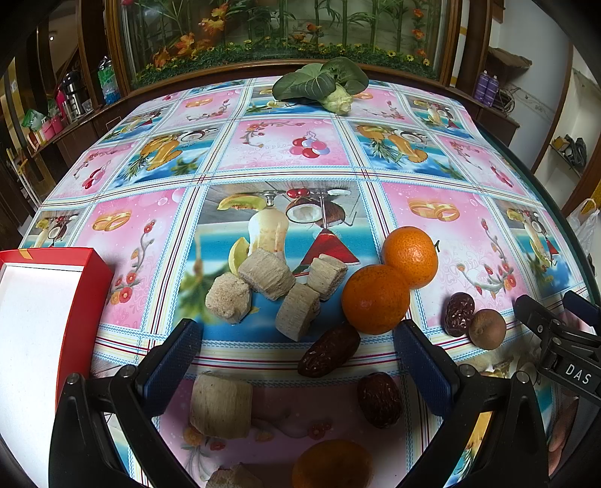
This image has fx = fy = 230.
Along the camera's viewing axis, the leafy green vegetable near (323,85) is 9.8 inches out.
The camera depth at the wrinkled red date near (458,314) is 3.9 inches.
The straight-line distance between the wrinkled red date near (458,314) and the round brown fruit near (488,329) is 0.8 inches.
